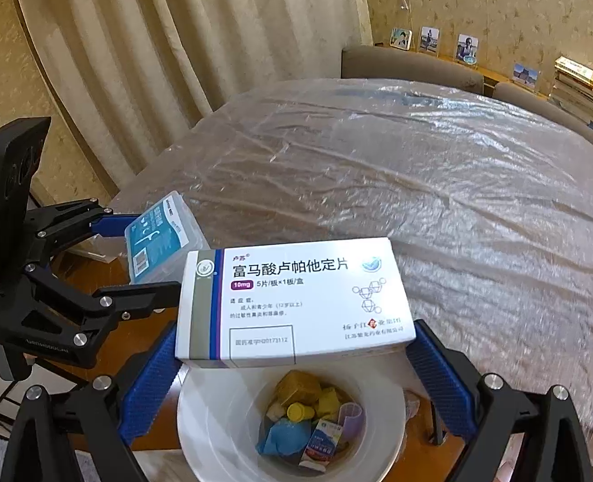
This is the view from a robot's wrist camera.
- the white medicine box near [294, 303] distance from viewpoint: 10.5 centimeters
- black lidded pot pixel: Not in view
